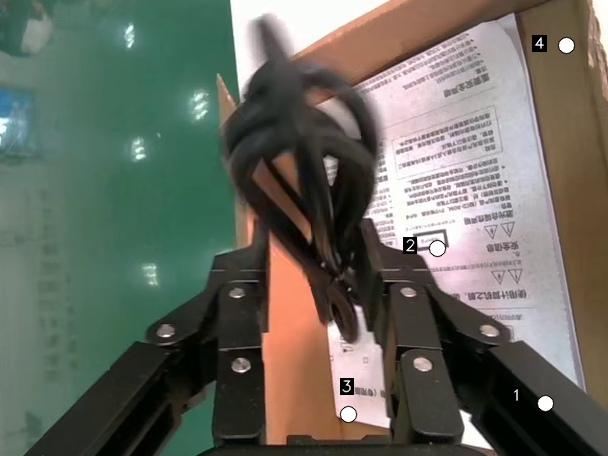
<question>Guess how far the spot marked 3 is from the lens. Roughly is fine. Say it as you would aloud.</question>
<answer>two hundred eighty-eight millimetres</answer>
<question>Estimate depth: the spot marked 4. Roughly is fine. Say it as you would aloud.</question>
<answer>one hundred ninety-five millimetres</answer>
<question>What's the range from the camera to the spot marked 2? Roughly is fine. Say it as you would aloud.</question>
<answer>two hundred thirty-eight millimetres</answer>
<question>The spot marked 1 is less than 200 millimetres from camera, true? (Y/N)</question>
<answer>Y</answer>
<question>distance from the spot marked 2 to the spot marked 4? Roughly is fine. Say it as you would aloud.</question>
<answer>one hundred seven millimetres</answer>
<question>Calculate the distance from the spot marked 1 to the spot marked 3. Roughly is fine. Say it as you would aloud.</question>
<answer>two hundred nineteen millimetres</answer>
